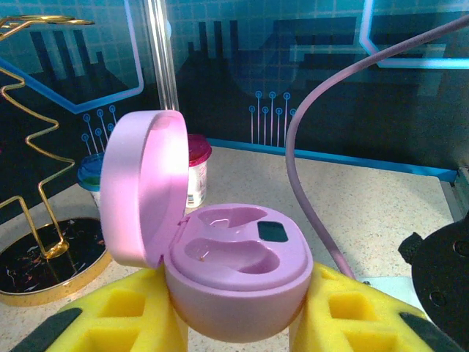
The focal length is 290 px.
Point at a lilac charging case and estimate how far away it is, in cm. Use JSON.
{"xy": [222, 285], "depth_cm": 6.9}
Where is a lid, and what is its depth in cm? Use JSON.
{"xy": [91, 164], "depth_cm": 42.9}
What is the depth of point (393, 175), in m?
0.585
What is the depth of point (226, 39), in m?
0.697
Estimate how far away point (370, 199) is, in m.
0.513
